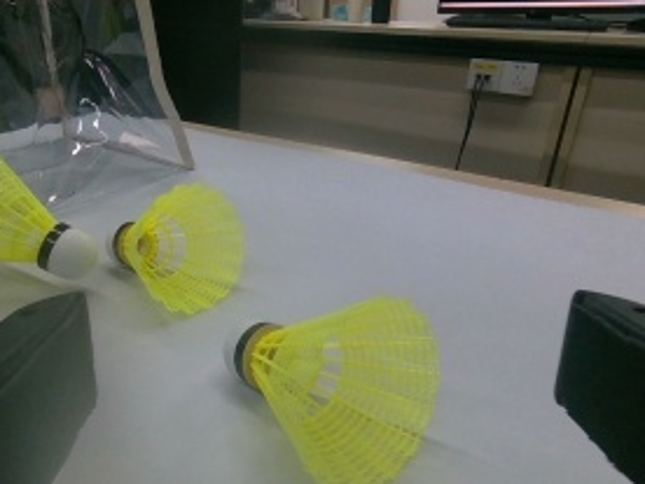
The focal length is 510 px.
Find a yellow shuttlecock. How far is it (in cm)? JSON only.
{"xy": [340, 368], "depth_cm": 21.5}
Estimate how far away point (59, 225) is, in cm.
26.2
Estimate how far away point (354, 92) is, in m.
1.650
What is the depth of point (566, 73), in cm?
129.0
